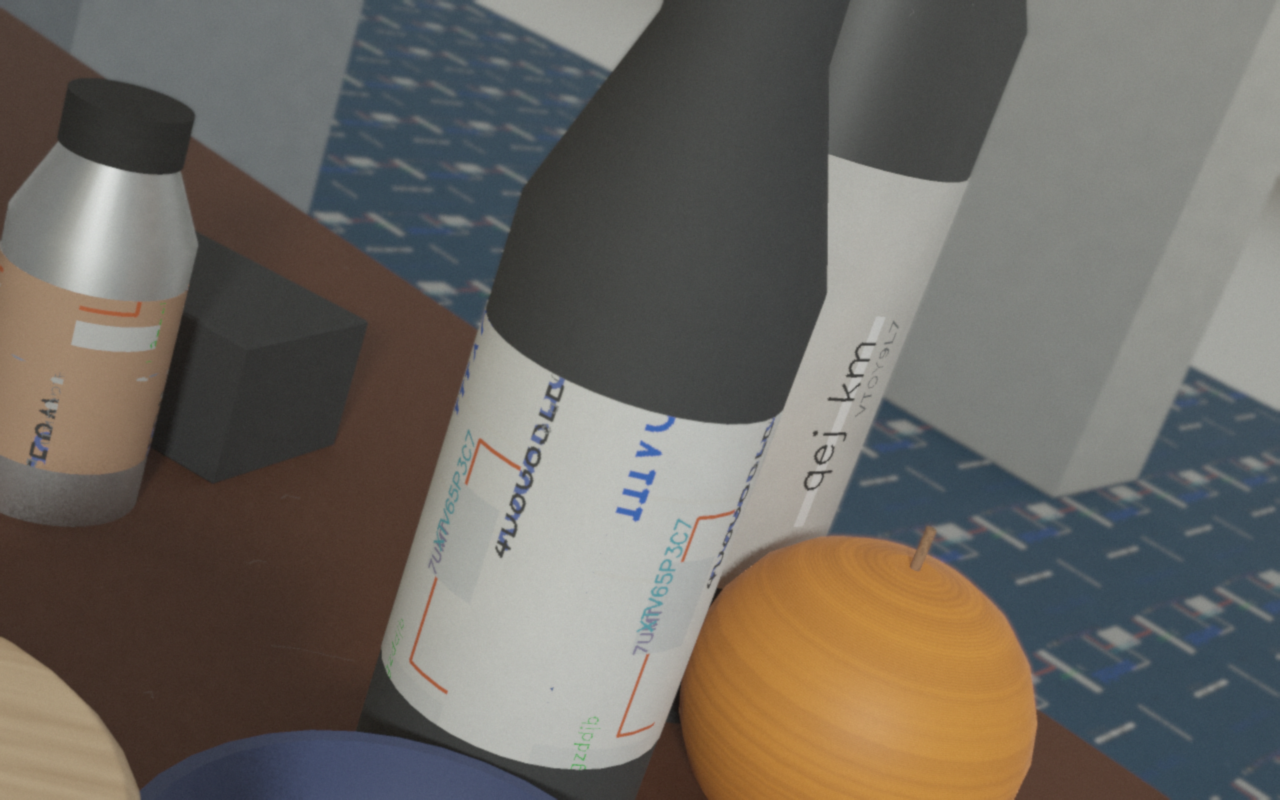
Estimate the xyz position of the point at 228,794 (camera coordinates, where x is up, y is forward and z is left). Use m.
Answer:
(-0.069, 0.302, 0.072)

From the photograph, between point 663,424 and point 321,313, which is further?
point 321,313

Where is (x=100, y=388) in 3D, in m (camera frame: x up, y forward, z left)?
(0.003, 0.416, 0.131)

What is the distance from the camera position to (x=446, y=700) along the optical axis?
32.5 cm

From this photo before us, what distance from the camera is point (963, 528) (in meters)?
2.969

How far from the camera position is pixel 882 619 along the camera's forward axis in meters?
0.362

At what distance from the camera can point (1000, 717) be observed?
1.193 feet

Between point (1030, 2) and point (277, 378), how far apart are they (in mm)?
2977

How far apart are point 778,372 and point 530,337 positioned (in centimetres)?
4.5

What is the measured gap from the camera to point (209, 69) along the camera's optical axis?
2401 mm

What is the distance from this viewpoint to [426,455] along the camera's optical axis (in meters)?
0.536

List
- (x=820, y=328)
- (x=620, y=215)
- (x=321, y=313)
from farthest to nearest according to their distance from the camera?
1. (x=321, y=313)
2. (x=820, y=328)
3. (x=620, y=215)

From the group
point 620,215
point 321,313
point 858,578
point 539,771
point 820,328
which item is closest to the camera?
point 620,215

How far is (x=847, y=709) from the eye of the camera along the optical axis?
13.94 inches

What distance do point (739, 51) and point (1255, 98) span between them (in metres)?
3.013

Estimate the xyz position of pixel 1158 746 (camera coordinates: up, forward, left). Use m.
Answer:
(-0.490, 2.425, -0.733)

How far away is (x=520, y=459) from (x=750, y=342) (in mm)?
46

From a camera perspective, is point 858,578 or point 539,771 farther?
point 858,578

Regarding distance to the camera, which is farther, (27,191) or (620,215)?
(27,191)

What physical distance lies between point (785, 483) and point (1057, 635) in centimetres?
236.7

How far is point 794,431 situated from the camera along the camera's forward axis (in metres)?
0.408

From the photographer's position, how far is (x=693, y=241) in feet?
0.955

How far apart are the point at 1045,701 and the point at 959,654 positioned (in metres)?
2.174
